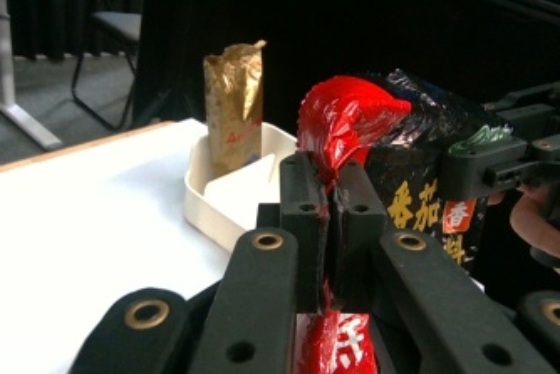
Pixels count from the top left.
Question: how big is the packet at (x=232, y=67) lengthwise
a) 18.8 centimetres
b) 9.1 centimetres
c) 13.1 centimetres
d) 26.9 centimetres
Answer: c

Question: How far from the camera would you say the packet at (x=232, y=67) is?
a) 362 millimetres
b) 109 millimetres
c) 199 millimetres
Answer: a

